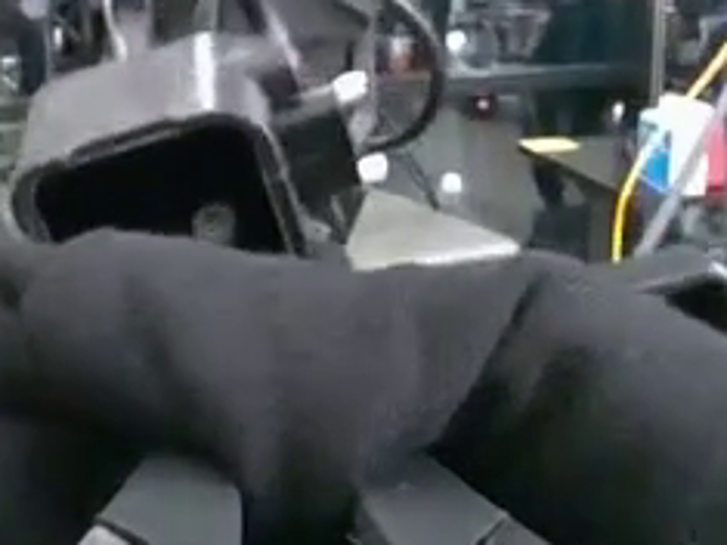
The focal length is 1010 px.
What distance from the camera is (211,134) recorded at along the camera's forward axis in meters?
0.175

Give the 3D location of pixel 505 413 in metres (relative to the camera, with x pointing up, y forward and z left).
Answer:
(-0.013, 0.096, -0.013)

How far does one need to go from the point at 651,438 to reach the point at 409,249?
42.70 inches

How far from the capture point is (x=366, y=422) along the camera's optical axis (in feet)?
0.287

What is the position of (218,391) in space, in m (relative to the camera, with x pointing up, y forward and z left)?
(-0.010, 0.087, 0.013)

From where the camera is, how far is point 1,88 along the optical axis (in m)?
3.412

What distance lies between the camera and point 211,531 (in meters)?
0.071

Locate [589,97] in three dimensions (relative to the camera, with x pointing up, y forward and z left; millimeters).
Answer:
(661, 3972, -827)

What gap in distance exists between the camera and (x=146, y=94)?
0.179 metres

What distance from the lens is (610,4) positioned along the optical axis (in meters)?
3.811

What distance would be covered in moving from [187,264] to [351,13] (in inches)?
6.65

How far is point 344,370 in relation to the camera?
0.089m

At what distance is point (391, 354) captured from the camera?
9.1 centimetres

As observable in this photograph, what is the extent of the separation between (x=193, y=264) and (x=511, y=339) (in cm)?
3.0

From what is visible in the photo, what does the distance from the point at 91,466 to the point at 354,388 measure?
28mm

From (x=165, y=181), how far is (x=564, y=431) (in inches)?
4.12

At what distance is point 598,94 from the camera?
396.8cm
